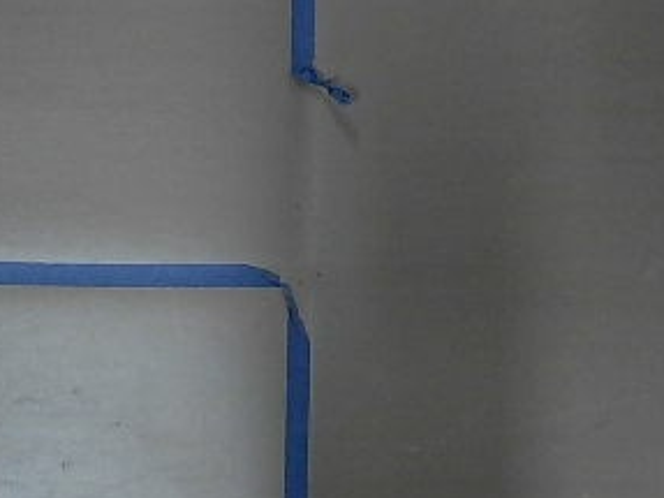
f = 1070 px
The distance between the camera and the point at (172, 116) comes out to 45 centimeters.
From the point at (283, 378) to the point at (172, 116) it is 12 centimeters.
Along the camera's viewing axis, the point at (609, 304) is 47 centimeters out.
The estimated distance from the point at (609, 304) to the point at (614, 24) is 12 centimeters.
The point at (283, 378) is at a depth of 46 centimeters.
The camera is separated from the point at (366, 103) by 46 centimeters.
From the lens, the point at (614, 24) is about 47 centimeters away.
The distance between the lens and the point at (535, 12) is 46 centimeters.
